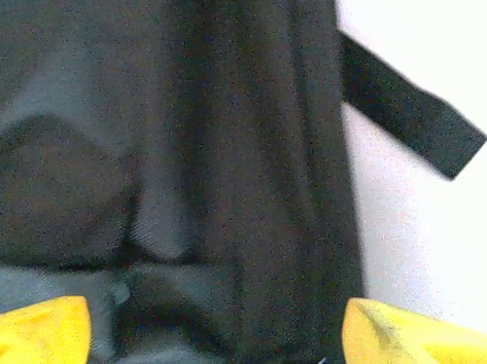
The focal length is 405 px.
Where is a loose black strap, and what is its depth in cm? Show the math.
Pixel: (410, 121)
Opposite edges: (381, 128), (414, 85)
Size in the image = √((414 - 381)² + (128 - 85)²) = 54 px
Real size ≈ 2.5 cm
Depth = focal length × real size / size in the image = 405 × 2.5 / 54 = 18.8 cm
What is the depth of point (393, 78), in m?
0.194
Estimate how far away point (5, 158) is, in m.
0.198
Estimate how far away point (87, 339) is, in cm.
9.4
